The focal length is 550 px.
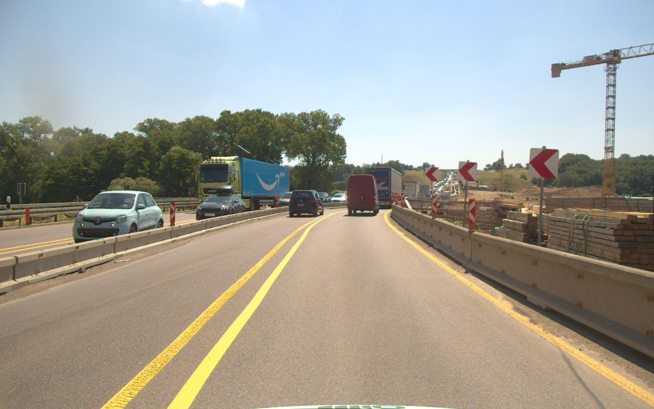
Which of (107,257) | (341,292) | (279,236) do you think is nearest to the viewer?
(341,292)

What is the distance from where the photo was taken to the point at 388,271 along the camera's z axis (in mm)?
11694

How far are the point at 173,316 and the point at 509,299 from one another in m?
5.20

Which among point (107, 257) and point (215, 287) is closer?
point (215, 287)

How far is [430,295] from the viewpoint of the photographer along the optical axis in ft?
29.5

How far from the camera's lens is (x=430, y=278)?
10736 millimetres

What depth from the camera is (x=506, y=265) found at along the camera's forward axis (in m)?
10.0

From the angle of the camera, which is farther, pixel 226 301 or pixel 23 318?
pixel 226 301

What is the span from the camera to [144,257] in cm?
1335

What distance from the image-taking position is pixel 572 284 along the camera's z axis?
731 cm

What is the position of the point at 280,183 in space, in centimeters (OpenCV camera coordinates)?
(-495, -166, 5291)

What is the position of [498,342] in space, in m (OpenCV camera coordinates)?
(1.92, 1.56, 6.35)

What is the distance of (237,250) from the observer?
591 inches

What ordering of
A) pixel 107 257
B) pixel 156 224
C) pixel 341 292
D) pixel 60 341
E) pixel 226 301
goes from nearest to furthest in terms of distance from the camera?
1. pixel 60 341
2. pixel 226 301
3. pixel 341 292
4. pixel 107 257
5. pixel 156 224

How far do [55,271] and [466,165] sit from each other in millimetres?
10418

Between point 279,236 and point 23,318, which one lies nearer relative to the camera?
point 23,318

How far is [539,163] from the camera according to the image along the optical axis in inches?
383

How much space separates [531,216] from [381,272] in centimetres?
855

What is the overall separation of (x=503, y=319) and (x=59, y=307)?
6.03 metres

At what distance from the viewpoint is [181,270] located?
11293 mm

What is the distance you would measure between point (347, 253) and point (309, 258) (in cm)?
140

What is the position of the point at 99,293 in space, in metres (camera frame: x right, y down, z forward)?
(-3.57, 1.35, 8.44)

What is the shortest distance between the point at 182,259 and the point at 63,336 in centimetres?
701
